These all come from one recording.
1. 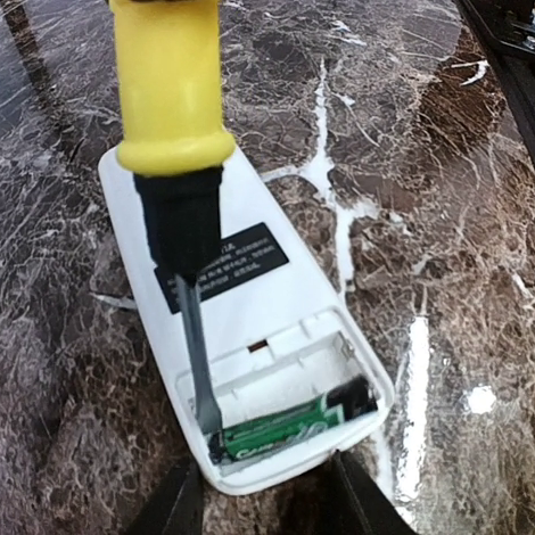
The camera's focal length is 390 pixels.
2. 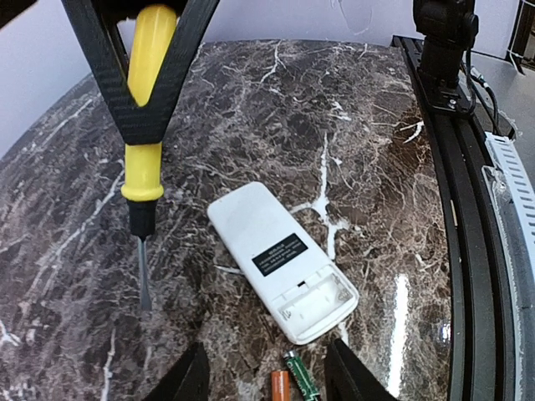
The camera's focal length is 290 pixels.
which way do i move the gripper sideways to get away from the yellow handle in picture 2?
right

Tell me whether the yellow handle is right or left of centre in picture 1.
left

